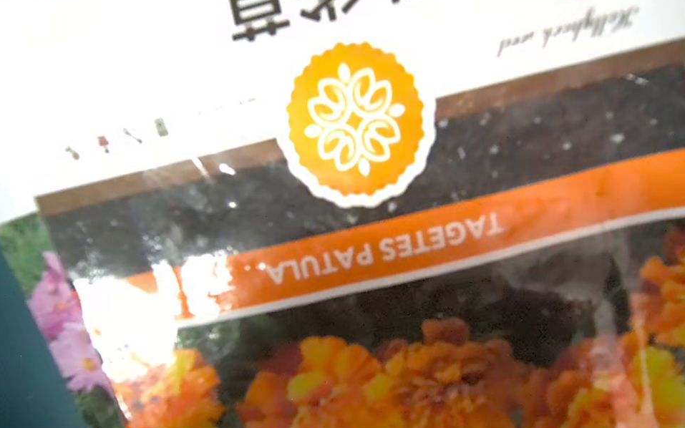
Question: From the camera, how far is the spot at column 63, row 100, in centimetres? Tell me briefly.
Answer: Estimated at 8.2 cm.

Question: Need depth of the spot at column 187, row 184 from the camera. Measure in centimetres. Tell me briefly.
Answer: 8.3 cm or so.

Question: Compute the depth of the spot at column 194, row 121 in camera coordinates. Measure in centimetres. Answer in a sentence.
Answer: The spot at column 194, row 121 sits about 8.1 cm away.

